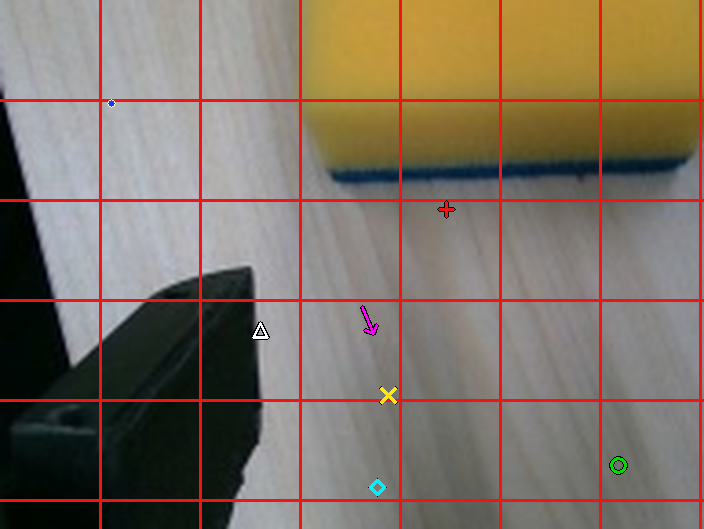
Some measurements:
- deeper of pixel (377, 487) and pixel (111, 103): Pixel (111, 103)
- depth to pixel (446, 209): 0.152 m
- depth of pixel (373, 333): 0.148 m
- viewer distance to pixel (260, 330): 0.152 m
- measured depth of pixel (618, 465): 0.136 m
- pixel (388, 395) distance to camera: 0.145 m
